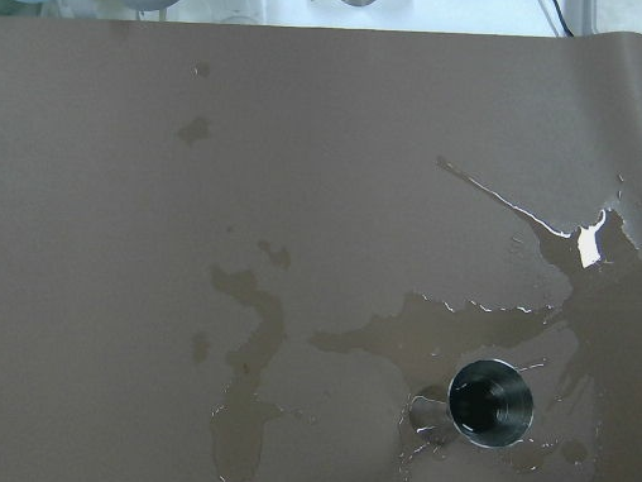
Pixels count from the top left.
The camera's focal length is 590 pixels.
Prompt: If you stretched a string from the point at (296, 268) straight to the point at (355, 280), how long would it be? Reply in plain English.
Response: ~0.05 m

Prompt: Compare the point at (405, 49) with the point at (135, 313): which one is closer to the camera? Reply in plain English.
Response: The point at (135, 313) is the nearer one.

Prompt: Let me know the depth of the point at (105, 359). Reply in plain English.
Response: Estimated at 0.42 m.

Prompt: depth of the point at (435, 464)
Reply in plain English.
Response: Its depth is about 0.41 m.

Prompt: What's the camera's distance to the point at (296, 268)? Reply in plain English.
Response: Depth: 0.45 m.

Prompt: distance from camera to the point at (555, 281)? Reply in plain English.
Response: The depth is 0.46 m.

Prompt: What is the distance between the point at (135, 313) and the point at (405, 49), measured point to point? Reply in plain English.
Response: Around 0.32 m, point to point.

